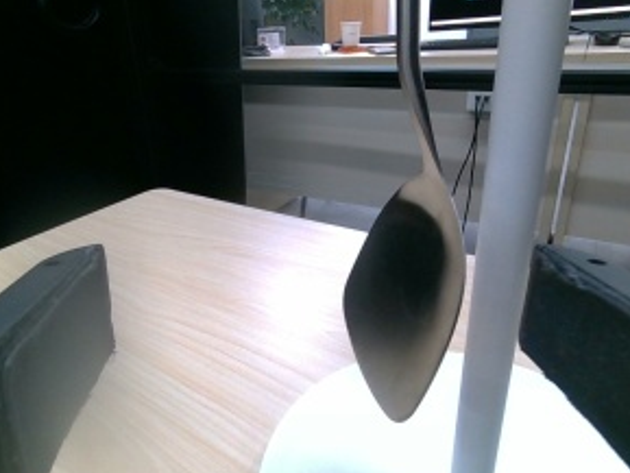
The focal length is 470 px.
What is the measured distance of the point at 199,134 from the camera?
4.607 feet

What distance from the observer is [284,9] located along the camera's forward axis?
3.78 meters

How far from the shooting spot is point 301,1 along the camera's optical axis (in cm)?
389.2

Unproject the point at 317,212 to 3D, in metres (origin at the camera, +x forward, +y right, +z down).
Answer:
(2.158, 0.004, -0.109)

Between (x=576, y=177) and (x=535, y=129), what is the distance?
1333 mm

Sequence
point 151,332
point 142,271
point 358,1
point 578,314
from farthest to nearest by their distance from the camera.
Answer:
point 358,1, point 142,271, point 151,332, point 578,314

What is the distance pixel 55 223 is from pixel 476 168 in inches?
49.13

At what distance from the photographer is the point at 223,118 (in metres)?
1.35

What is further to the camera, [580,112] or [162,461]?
[580,112]

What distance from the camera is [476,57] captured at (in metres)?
1.27

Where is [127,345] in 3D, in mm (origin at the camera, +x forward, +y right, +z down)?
(356, -146, 85)

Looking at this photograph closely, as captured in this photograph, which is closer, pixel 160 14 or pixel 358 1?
pixel 160 14

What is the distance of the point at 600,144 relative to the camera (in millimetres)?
1273

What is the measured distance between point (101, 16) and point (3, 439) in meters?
1.54

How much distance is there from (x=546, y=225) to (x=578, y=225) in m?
0.08

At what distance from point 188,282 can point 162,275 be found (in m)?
0.03

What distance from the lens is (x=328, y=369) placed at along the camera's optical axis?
329mm

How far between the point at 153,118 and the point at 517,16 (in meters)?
1.42

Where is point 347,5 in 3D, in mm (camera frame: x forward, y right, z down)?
(3674, 244, -1787)

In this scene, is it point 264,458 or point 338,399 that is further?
point 338,399

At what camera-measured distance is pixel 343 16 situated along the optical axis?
3724 millimetres

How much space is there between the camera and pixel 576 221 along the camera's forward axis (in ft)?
4.49

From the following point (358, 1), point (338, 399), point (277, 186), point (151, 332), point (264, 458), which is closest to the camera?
point (264, 458)
